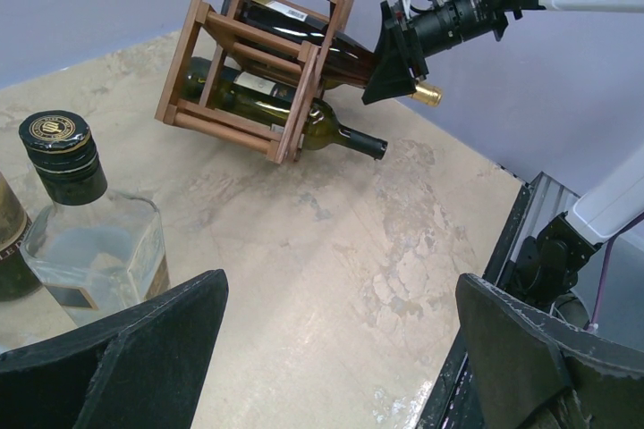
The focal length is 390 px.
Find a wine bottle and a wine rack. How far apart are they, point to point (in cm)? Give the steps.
Wine bottle: at (248, 96), depth ≈ 46.1 cm
Wine rack: at (182, 113), depth ≈ 38.7 cm
Offset across the image ≈ 6.1 cm
Depth offset = 46.1 - 38.7 = 7.4 cm
Total distance = √(offset across the image² + depth offset²) = √(6.1² + 7.4²) = 9.6 cm
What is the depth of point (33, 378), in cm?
6.0
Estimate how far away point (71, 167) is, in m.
0.200
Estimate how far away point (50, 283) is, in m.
0.257
